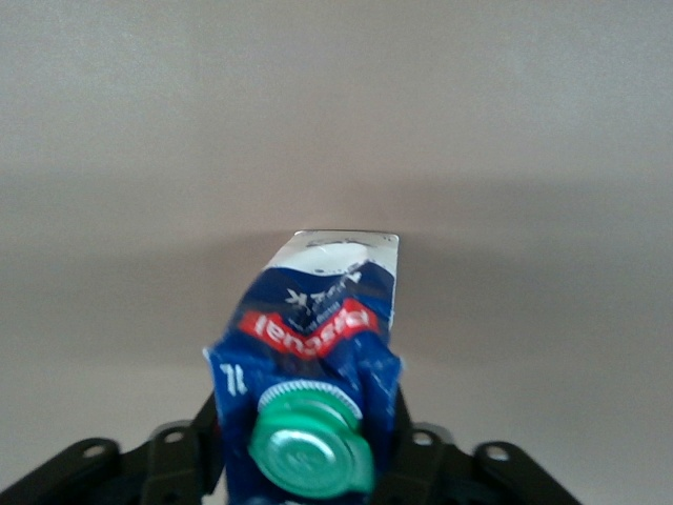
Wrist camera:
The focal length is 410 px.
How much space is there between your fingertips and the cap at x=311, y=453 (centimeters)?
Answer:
About 5.8 cm straight-line.
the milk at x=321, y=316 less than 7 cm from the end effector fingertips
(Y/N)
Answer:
Y
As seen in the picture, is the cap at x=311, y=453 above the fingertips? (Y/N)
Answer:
N.
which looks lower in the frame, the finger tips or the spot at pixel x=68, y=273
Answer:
The finger tips are lower in the frame.
